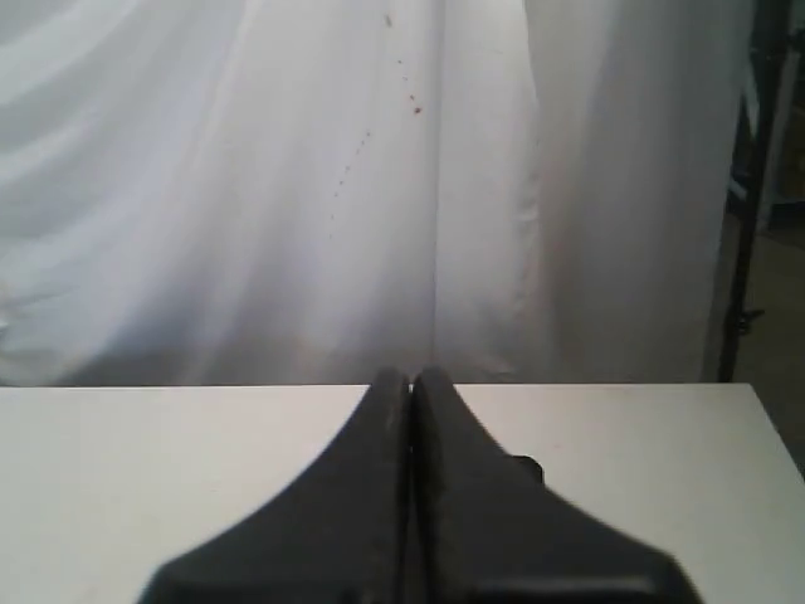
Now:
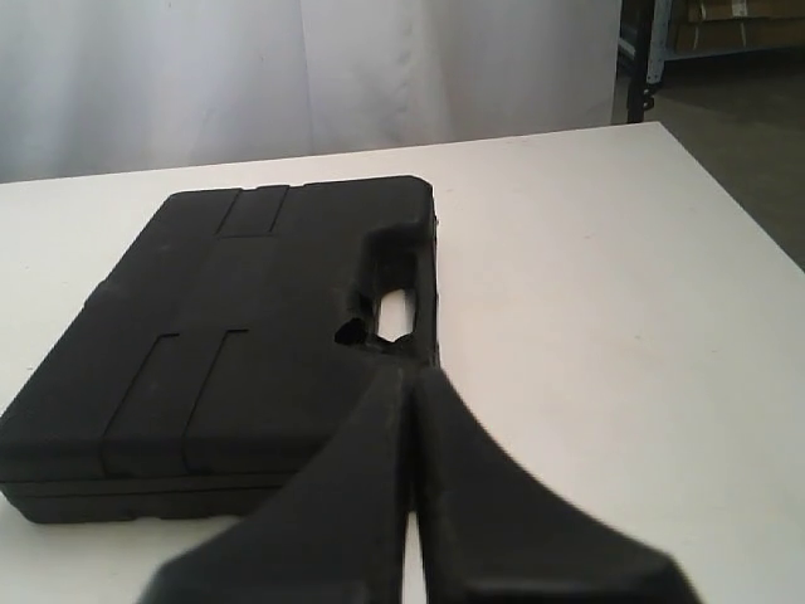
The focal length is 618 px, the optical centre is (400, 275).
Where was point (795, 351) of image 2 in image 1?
out of view
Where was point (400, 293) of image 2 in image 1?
hidden
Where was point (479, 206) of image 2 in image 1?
[584, 473]
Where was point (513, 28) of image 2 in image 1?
[617, 277]
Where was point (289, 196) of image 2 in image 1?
hidden
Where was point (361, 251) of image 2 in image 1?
hidden
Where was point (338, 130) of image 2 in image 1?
[458, 347]
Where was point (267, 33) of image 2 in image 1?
[405, 272]
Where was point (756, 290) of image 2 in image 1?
out of view
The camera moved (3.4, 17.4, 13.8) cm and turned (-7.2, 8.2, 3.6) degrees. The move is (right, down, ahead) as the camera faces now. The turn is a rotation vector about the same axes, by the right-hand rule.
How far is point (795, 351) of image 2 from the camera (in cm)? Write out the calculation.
Same point in image 1: out of view, so can't triangulate
Estimated depth: about 37.0 cm
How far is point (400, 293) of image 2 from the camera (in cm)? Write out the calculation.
Same point in image 1: hidden, so can't triangulate
Estimated depth: about 45.8 cm
